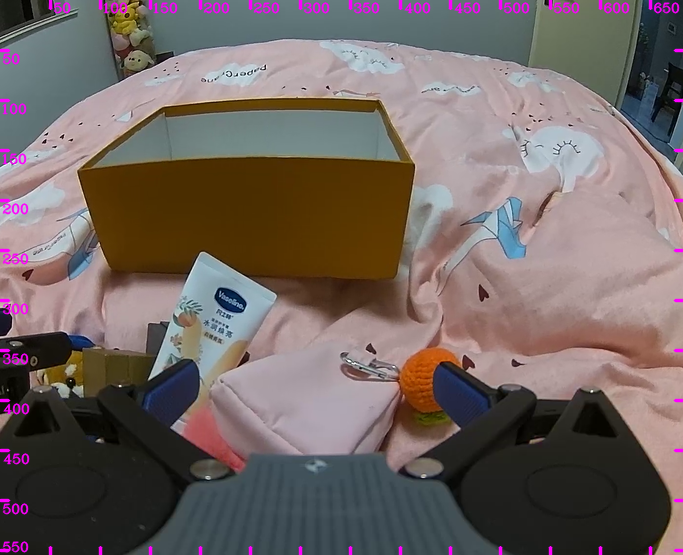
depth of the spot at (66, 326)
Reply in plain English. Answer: In camera coordinates, the spot at (66, 326) has a depth of 262 mm.
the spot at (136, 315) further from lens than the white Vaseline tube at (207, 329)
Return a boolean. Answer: True
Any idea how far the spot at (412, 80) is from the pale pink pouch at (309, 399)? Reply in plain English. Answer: A string stretched from the spot at (412, 80) to the pale pink pouch at (309, 399) would measure 866 mm.
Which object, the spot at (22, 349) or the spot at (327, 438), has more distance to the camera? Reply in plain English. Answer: From the camera's viewpoint, the farther of the spot at (22, 349) and the spot at (327, 438) is the spot at (327, 438).
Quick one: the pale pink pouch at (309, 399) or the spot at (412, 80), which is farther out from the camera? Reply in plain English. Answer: When the spot at (412, 80) and the pale pink pouch at (309, 399) are compared by camera distance, the farther is the spot at (412, 80).
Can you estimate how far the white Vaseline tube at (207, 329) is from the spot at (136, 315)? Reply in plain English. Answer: The distance of the spot at (136, 315) from the white Vaseline tube at (207, 329) is about 126 mm.
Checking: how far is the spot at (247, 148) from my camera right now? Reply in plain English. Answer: Relative to the camera, the spot at (247, 148) sits at a depth of 449 mm.
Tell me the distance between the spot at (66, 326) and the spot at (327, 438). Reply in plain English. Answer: The 3D distance between the spot at (66, 326) and the spot at (327, 438) comes to 260 mm.
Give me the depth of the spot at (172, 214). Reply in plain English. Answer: The distance between the camera and the spot at (172, 214) comes out to 285 mm.
